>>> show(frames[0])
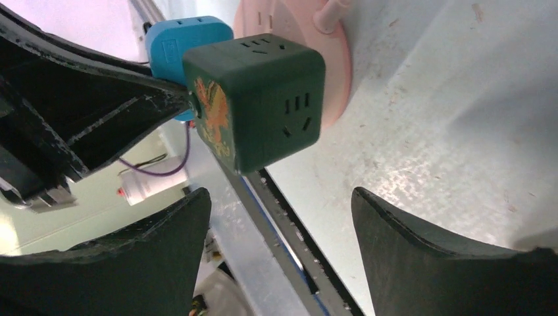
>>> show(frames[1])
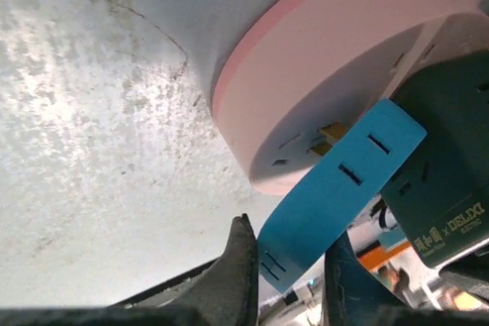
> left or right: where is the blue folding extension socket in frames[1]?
Right.
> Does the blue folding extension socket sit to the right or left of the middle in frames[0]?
Left.
